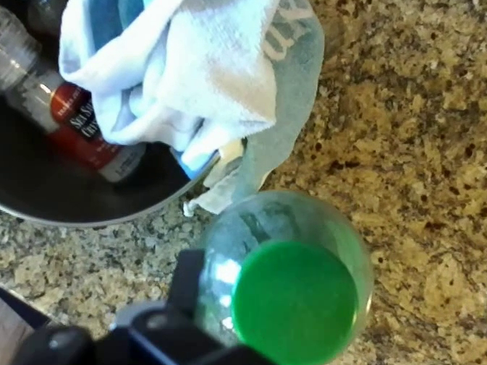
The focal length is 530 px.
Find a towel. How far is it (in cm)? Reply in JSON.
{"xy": [193, 32], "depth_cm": 26.0}
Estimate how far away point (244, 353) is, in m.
0.096
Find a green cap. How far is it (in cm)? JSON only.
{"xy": [296, 300], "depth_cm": 16.7}
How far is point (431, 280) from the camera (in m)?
0.426
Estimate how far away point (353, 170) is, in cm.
42.8
